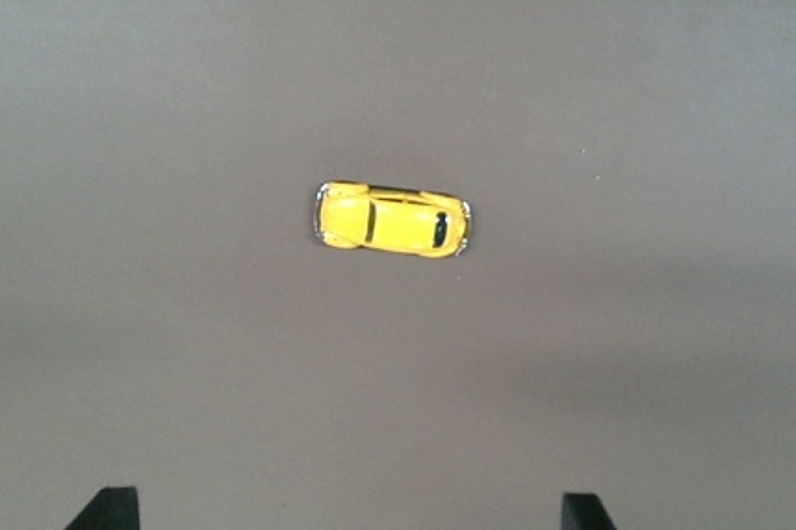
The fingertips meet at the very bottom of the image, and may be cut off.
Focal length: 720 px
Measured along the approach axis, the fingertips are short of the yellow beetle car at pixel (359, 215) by 14.0 inches.
